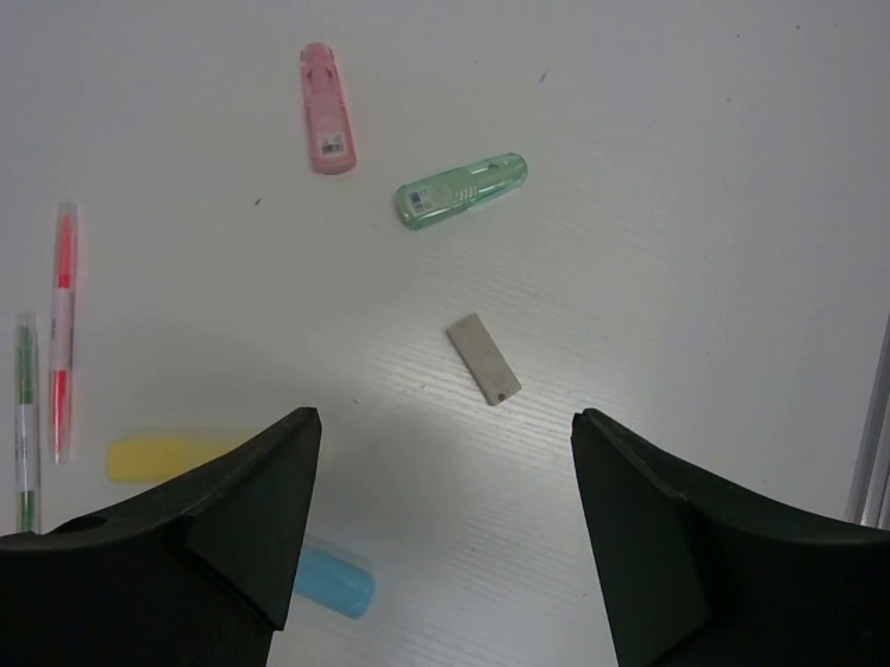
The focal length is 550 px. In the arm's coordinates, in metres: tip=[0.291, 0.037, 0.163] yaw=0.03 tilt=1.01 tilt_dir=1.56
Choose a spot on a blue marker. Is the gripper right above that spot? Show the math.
Blue marker: pixel (338, 580)
Going straight down, the gripper lands at: (430, 422)
Offset right in the picture ≈ -0.051 m
Offset up in the picture ≈ -0.086 m
Picture right, in the arm's axes = (cos(yaw), sin(yaw)) = (cos(0.03), sin(0.03)) = (1.000, 0.030)
Picture up, in the arm's axes = (-sin(yaw), cos(yaw)) = (-0.030, 1.000)
Move = offset right × picture right + offset up × picture up = -0.051 × (1.000, 0.030) + (-0.086) × (-0.030, 1.000) = (-0.048, -0.088) m
Goal = tip + move = (0.291, 0.037) + (-0.048, -0.088) = (0.243, -0.051) m
Distance to move = √((-0.048)² + (-0.088)²) = 0.100 m
Lined up (within 0.02 m)? 0.100 ≥ 0.02, so no
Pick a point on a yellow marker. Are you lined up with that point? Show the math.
Yellow marker: pixel (168, 455)
Going straight down, the gripper lands at: (430, 422)
Offset right in the picture ≈ -0.147 m
Offset up in the picture ≈ -0.018 m
Picture right, in the arm's axes = (cos(yaw), sin(yaw)) = (cos(0.03), sin(0.03)) = (1.000, 0.030)
Picture up, in the arm's axes = (-sin(yaw), cos(yaw)) = (-0.030, 1.000)
Move = offset right × picture right + offset up × picture up = -0.147 × (1.000, 0.030) + (-0.018) × (-0.030, 1.000) = (-0.146, -0.022) m
Goal = tip + move = (0.291, 0.037) + (-0.146, -0.022) = (0.145, 0.015) m
Distance to move = √((-0.146)² + (-0.022)²) = 0.148 m
Lined up (within 0.02 m)? 0.148 ≥ 0.02, so no
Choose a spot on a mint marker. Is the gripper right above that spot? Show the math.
Mint marker: pixel (458, 189)
Going straight down, the gripper lands at: (430, 422)
Offset right in the picture ≈ 0.016 m
Offset up in the picture ≈ 0.142 m
Picture right, in the arm's axes = (cos(yaw), sin(yaw)) = (cos(0.03), sin(0.03)) = (1.000, 0.030)
Picture up, in the arm's axes = (-sin(yaw), cos(yaw)) = (-0.030, 1.000)
Move = offset right × picture right + offset up × picture up = 0.016 × (1.000, 0.030) + 0.142 × (-0.030, 1.000) = (0.012, 0.142) m
Goal = tip + move = (0.291, 0.037) + (0.012, 0.142) = (0.303, 0.179) m
Distance to move = √(0.012² + 0.142²) = 0.143 m
Lined up (within 0.02 m)? 0.143 ≥ 0.02, so no
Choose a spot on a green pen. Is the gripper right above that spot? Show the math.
Green pen: pixel (25, 418)
Going straight down, the gripper lands at: (430, 422)
Offset right in the picture ≈ -0.229 m
Offset up in the picture ≈ 0.003 m
Picture right, in the arm's axes = (cos(yaw), sin(yaw)) = (cos(0.03), sin(0.03)) = (1.000, 0.030)
Picture up, in the arm's axes = (-sin(yaw), cos(yaw)) = (-0.030, 1.000)
Move = offset right × picture right + offset up × picture up = -0.229 × (1.000, 0.030) + 0.003 × (-0.030, 1.000) = (-0.229, -0.004) m
Goal = tip + move = (0.291, 0.037) + (-0.229, -0.004) = (0.062, 0.033) m
Distance to move = √((-0.229)² + (-0.004)²) = 0.229 m
Lined up (within 0.02 m)? 0.229 ≥ 0.02, so no
